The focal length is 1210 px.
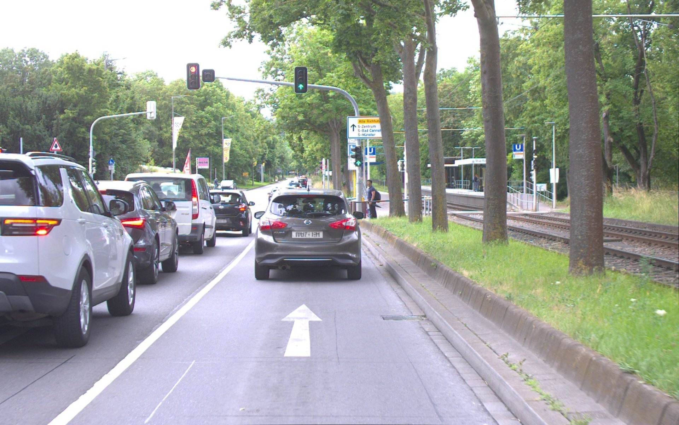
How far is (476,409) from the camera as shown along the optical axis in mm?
8380

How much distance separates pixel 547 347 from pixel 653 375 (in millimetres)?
2614

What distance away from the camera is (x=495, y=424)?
25.8 feet

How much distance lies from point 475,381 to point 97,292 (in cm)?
406

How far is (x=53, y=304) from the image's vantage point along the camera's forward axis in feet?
35.2

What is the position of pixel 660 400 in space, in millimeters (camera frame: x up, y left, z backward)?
(-1044, -1770, -6625)

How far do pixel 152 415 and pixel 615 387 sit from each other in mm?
3053

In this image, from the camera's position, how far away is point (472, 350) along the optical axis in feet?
36.3

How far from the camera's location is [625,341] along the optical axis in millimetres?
8169

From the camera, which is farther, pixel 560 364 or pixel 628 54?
pixel 628 54

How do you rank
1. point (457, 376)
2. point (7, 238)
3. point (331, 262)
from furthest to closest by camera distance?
point (331, 262) > point (7, 238) > point (457, 376)

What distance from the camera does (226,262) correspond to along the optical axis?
2521 cm

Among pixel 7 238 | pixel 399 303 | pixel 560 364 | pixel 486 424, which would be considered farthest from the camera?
pixel 399 303

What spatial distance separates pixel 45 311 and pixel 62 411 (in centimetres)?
253

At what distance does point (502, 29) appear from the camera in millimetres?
20595

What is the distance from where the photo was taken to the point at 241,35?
3755 cm

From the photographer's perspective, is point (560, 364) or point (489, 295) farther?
point (489, 295)

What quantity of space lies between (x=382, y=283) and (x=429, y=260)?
1652mm

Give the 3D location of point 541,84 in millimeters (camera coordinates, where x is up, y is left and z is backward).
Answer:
(7990, -13304, -78845)

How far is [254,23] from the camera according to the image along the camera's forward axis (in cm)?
3743

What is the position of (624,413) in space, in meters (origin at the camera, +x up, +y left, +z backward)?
(-1.20, -1.70, -7.14)

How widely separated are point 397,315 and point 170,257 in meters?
6.10

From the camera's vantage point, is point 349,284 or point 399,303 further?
point 349,284
